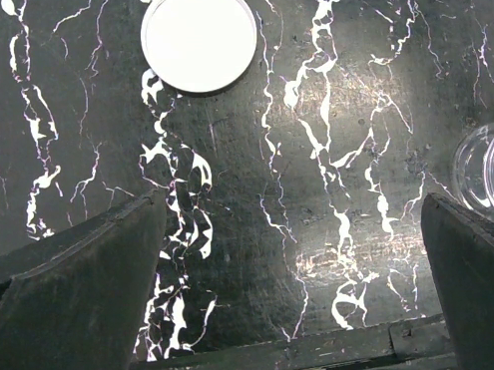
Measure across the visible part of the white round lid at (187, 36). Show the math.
Real size ~ 8.6 cm
Endpoints: (141, 36), (256, 36)
Size in pixels = 256 - 141 = 115 px
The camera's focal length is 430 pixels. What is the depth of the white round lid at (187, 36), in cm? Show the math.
Distance = focal length * real size / size in pixels = 430 * 8.6 / 115 = 32.2 cm
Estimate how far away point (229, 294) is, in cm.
32.3
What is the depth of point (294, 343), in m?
0.331
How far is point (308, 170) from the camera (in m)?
0.332
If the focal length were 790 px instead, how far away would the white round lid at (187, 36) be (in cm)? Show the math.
Distance = focal length * real size / size in pixels = 790 * 8.6 / 115 = 59.1 cm
